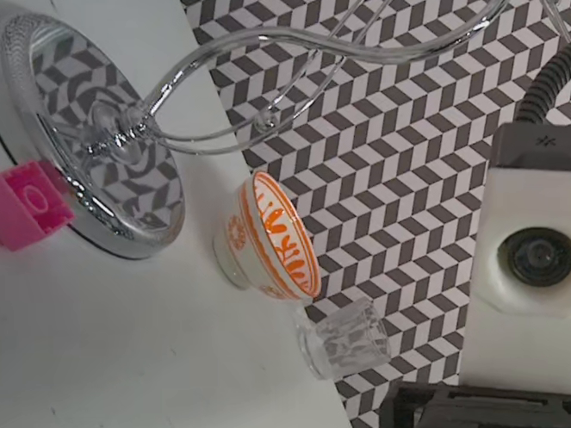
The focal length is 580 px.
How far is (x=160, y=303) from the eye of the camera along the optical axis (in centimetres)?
45.6

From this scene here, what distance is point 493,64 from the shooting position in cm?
73.5

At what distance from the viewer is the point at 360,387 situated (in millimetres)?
751

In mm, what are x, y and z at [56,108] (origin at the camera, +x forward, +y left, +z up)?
(415, 122, 53)

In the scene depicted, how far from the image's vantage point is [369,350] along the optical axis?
651 mm

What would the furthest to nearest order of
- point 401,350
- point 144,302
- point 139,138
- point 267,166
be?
point 267,166, point 401,350, point 139,138, point 144,302

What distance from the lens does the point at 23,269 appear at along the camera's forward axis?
1.174ft

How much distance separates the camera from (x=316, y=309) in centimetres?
78.1

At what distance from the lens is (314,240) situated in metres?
0.787

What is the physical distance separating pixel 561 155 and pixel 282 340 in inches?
20.24

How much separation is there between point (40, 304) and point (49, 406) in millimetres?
53

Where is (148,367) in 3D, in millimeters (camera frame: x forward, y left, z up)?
(408, 81, -95)

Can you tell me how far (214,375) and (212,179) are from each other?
22.3cm

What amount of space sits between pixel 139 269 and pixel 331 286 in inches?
14.27

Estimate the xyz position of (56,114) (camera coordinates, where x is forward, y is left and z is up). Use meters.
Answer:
(0.412, 0.121, 0.049)

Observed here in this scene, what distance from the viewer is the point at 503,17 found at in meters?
0.735

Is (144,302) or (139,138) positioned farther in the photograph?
(139,138)

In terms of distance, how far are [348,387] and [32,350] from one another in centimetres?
48.3

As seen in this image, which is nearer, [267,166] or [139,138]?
[139,138]

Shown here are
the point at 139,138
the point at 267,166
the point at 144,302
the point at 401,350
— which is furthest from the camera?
the point at 267,166

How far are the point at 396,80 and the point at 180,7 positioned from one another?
0.841 ft

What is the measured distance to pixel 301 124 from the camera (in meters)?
0.806
